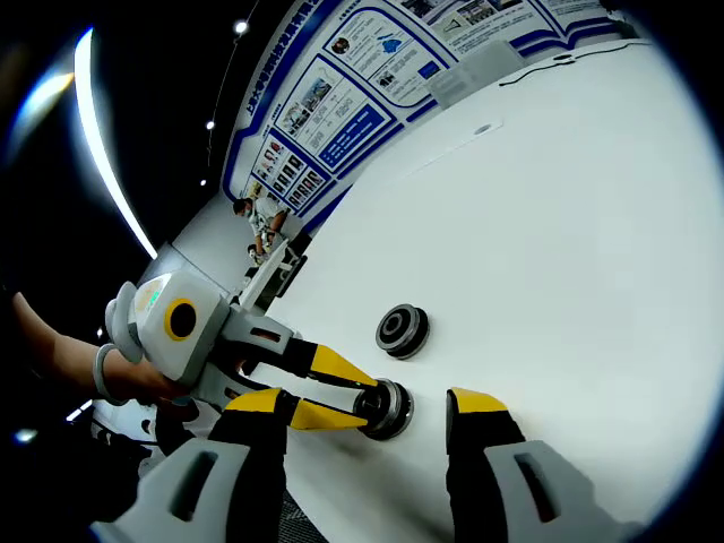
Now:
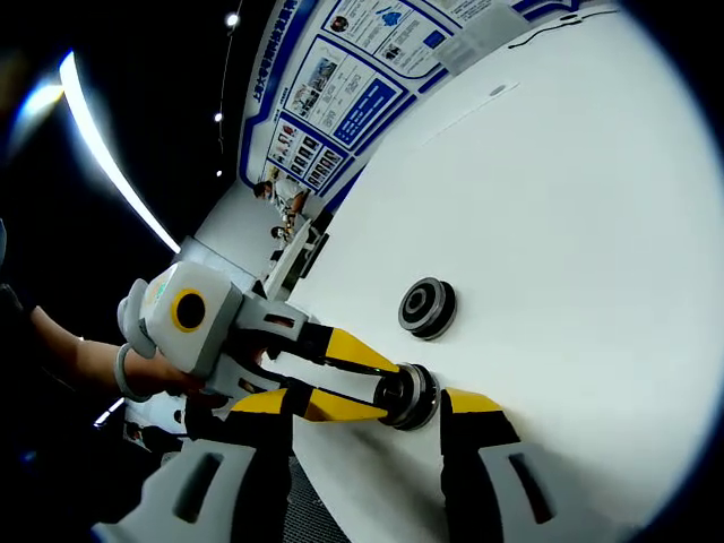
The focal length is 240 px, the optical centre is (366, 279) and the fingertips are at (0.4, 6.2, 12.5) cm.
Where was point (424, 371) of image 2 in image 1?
[400, 386]
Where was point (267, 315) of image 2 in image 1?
[253, 328]
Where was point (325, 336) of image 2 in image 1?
[310, 351]
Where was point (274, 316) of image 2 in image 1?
[260, 330]
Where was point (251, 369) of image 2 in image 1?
[237, 379]
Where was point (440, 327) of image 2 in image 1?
[413, 348]
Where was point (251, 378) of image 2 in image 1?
[237, 388]
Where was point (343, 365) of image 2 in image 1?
[325, 379]
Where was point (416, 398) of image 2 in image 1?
[392, 410]
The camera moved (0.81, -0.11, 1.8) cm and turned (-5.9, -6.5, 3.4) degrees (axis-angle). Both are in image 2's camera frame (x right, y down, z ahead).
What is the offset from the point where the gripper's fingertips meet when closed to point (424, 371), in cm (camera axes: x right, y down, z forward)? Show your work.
In image 1: (400, 386)
Lens distortion: too large to triangulate
Estimated depth ~ 13.4 cm
Right of the camera ~ 3.5 cm
Down from the camera ~ 5.5 cm
From the fingertips = (right, down, depth) - fingertips = (3.5, 5.5, 13.4) - (0.4, 6.2, 12.5) = (3.1, -0.7, 0.9) cm
Is that point where the fingertips would close? maybe
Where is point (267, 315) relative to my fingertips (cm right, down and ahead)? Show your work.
In image 1: (253, 328)
Lens distortion: too large to triangulate
Estimated depth ~ 16.2 cm
Right of the camera ~ -7.1 cm
Down from the camera ~ 2.5 cm
From the fingertips = (right, down, depth) - fingertips = (-7.1, 2.5, 16.2) - (0.4, 6.2, 12.5) = (-7.5, -3.7, 3.7) cm
Is that point where the fingertips would close? no
